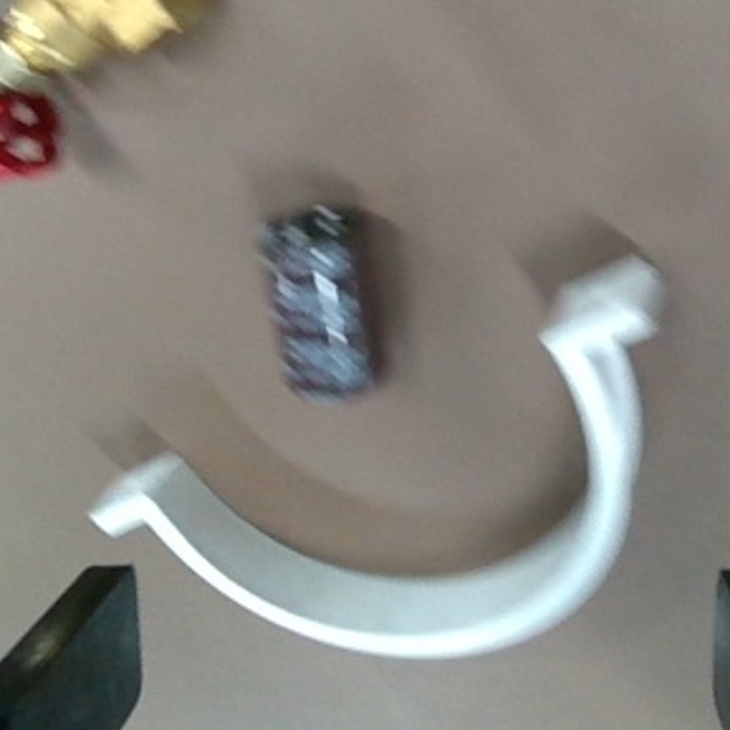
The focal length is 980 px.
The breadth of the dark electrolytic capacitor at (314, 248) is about 1 in.
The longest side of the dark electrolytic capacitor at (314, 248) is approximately 2 in.
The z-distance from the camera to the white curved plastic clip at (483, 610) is 12 in.
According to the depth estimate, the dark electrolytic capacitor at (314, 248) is 10 in from the camera.
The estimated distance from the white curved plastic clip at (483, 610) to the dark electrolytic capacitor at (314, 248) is 5 in.
